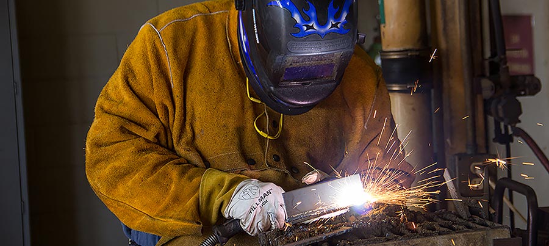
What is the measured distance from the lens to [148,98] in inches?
75.0

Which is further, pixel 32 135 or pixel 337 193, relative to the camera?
pixel 32 135

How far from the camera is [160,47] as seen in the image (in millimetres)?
1931

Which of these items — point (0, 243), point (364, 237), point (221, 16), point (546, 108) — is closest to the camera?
point (364, 237)

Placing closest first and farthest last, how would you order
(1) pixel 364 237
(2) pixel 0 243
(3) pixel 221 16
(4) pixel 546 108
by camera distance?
1. (1) pixel 364 237
2. (3) pixel 221 16
3. (2) pixel 0 243
4. (4) pixel 546 108

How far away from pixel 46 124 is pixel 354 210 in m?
2.17

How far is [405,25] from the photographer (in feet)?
9.86

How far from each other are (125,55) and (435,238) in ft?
3.73

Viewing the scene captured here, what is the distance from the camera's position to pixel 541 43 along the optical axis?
145 inches

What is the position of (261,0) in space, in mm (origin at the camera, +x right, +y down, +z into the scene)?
(-38, -366, 1764)

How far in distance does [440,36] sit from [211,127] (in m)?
1.67

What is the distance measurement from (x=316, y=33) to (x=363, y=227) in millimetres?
574

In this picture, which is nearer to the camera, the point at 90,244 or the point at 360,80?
the point at 360,80

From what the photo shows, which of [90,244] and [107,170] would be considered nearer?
[107,170]

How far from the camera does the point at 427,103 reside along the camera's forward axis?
10.3 ft

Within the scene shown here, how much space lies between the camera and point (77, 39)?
333 centimetres

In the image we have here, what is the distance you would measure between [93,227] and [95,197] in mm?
185

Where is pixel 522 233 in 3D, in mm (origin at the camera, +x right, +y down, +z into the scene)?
(914, 407, 2168)

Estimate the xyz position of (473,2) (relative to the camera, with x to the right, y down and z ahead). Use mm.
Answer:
(1038, -627, 3066)

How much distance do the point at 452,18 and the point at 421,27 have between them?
182 mm

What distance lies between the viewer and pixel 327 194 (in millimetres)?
1688

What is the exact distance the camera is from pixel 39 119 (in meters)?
3.29

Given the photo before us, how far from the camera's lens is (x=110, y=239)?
3.45 meters
